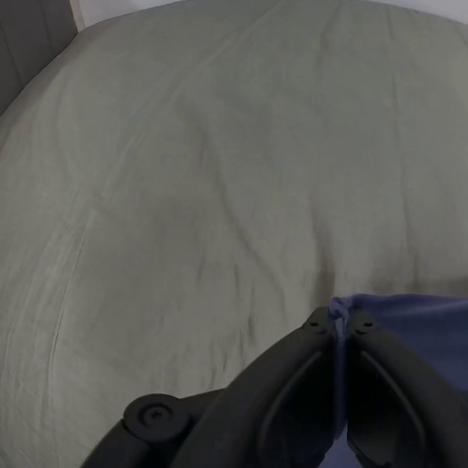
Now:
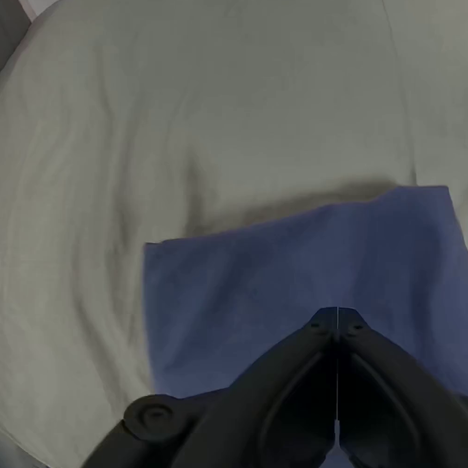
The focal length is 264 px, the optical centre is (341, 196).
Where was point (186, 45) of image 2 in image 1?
[361, 177]
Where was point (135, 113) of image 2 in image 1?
[313, 287]
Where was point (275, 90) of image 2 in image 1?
out of view
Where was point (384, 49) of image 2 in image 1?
out of view
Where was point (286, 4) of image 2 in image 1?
[455, 139]
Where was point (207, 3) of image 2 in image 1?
[358, 105]
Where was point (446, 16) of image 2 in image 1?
out of view
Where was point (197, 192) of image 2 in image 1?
hidden
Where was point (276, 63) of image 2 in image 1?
out of view
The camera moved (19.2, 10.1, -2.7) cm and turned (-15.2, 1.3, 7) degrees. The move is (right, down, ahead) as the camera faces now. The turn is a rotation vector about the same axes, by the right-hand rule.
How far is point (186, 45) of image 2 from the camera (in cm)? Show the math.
Same point in image 1: (361, 177)
Lens distortion: too large to triangulate
Estimated depth ≈ 24.8 cm
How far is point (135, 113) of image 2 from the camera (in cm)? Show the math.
Same point in image 1: (313, 287)
Lens distortion: too large to triangulate
Estimated depth ≈ 20.8 cm
